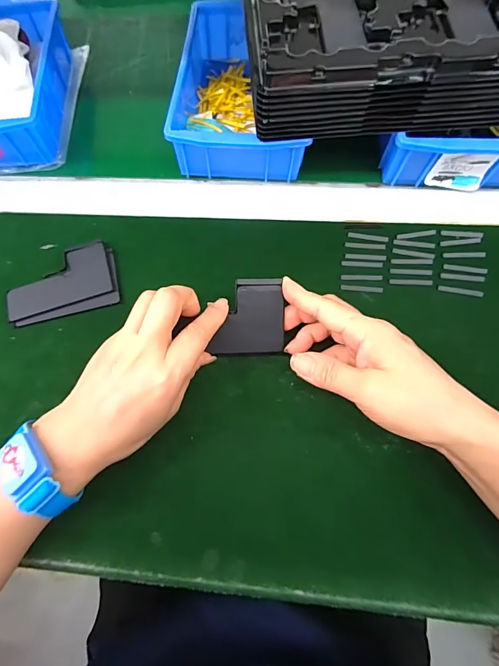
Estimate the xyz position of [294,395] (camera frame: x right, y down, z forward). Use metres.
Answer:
(0.033, 0.047, 0.306)

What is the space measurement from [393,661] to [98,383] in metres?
0.384

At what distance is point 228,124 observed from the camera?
0.375m

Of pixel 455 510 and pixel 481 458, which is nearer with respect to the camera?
pixel 481 458

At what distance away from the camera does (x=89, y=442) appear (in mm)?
231

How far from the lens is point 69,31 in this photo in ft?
1.419

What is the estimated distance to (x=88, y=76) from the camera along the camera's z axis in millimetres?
404

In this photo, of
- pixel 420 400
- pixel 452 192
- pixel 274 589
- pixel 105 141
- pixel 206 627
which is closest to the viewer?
pixel 420 400

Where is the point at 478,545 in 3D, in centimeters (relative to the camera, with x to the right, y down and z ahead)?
(15.0, 13.9, 27.8)

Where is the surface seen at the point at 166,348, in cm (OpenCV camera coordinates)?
(-5.7, 0.9, 24.7)

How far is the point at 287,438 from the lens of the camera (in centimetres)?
30.0

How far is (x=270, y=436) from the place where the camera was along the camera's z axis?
0.985ft

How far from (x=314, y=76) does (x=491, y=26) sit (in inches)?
5.77

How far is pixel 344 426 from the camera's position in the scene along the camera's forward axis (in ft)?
0.991

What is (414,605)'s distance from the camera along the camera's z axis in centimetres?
27.1

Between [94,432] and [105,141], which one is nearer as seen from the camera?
[94,432]

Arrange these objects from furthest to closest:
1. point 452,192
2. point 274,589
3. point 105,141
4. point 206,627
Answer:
point 105,141 → point 452,192 → point 206,627 → point 274,589

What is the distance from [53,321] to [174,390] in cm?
15.6

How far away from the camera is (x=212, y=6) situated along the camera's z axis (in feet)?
1.207

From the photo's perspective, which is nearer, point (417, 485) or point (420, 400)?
point (420, 400)

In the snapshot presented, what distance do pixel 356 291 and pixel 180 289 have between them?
162 millimetres

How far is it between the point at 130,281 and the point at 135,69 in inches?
11.17

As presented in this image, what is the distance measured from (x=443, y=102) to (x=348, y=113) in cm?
7.4
